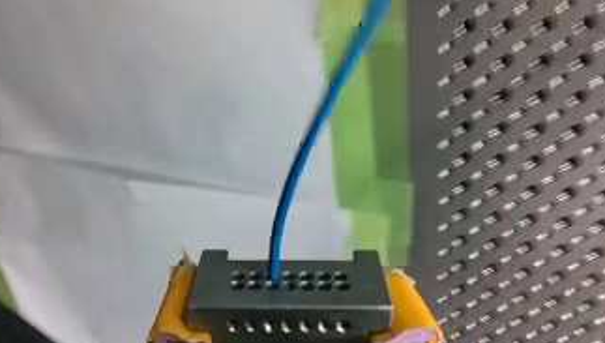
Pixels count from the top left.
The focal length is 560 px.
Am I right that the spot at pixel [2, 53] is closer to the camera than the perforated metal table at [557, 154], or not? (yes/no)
no
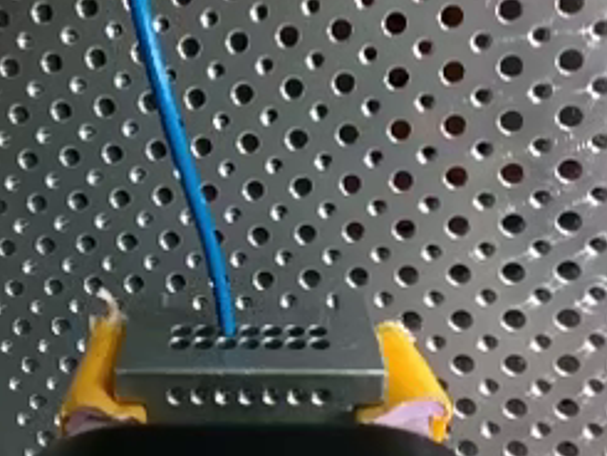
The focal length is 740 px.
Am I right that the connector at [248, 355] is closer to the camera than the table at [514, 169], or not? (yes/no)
yes
